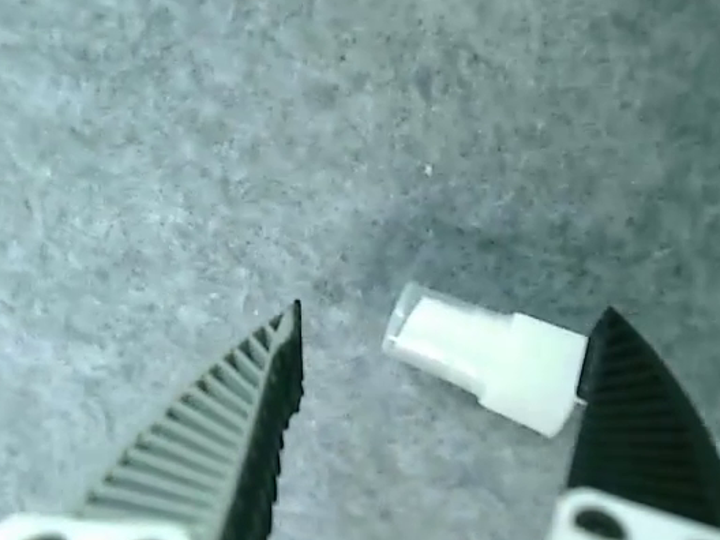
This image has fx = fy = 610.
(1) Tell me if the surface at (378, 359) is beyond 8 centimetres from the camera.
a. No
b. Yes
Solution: b
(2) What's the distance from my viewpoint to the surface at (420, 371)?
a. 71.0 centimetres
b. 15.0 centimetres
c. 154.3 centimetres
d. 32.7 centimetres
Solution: b
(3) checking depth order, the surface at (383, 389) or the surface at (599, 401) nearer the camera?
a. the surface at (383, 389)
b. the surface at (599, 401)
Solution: b
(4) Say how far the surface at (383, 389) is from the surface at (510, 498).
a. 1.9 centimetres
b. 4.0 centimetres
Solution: b
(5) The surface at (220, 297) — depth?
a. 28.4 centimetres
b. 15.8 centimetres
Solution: b
